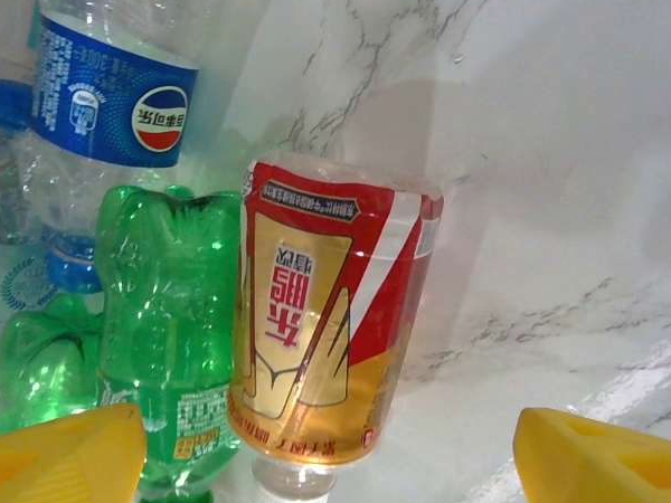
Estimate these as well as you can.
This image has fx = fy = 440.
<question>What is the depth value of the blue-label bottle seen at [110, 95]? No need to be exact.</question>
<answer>6 inches or so.</answer>
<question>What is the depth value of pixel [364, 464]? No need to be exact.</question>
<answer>7 inches or so.</answer>
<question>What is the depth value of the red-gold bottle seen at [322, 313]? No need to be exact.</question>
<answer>5 inches or so.</answer>
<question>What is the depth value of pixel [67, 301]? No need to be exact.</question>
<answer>8 inches or so.</answer>
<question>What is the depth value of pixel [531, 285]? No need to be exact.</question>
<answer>6 inches or so.</answer>
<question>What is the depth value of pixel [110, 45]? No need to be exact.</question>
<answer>6 inches or so.</answer>
